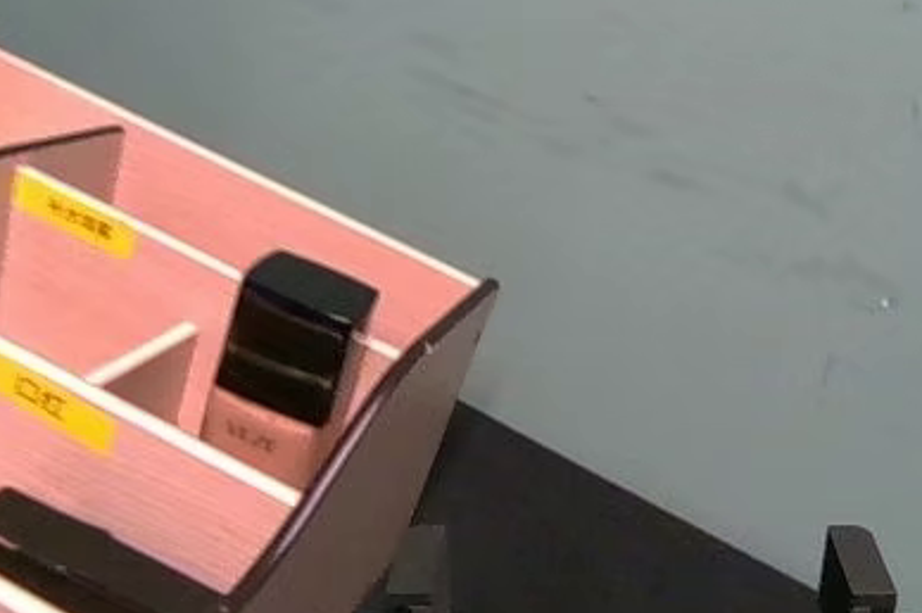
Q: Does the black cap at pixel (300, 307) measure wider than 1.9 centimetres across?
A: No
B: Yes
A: B
